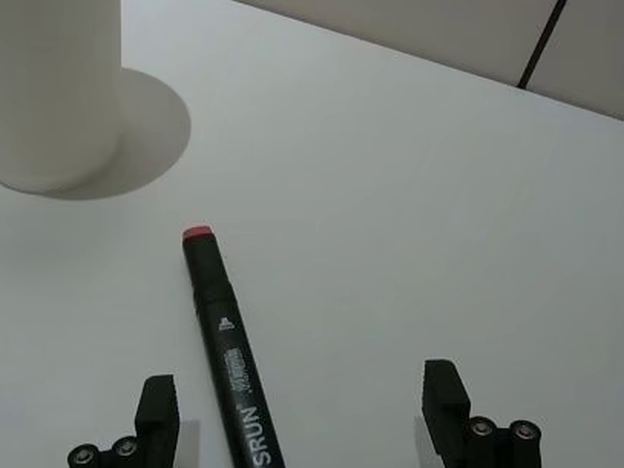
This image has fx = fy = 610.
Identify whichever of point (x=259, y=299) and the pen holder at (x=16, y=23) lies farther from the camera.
point (x=259, y=299)
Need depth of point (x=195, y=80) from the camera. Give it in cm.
32.3cm
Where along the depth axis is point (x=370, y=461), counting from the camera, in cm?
21.4cm
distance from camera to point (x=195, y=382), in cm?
22.3cm
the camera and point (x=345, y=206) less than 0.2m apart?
no
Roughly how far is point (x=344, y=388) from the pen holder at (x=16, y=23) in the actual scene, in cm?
17.0cm
